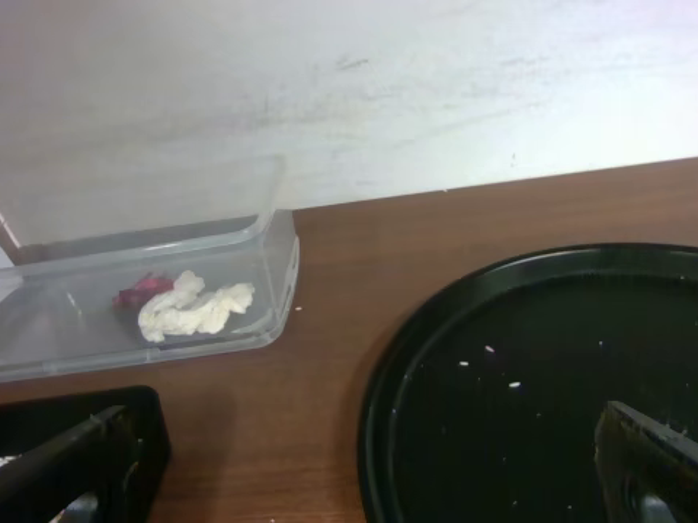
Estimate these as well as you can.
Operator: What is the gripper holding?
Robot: The gripper doesn't appear to be holding anything.
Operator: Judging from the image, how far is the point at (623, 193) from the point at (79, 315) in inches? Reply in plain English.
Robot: Between the point at (623, 193) and the point at (79, 315), the distance is 22 inches.
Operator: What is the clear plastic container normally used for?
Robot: It is normally used for storing food or other small items.
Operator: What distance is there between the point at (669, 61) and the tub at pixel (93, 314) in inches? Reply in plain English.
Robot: Straight-line distance, the point at (669, 61) to the tub at pixel (93, 314): 25 inches.
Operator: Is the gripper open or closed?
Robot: Wide open
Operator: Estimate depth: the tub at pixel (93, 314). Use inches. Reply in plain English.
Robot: From the lens, the tub at pixel (93, 314) is about 16 inches away.
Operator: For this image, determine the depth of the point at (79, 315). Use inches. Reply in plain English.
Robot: The picture puts the point at (79, 315) at a depth of 16 inches.
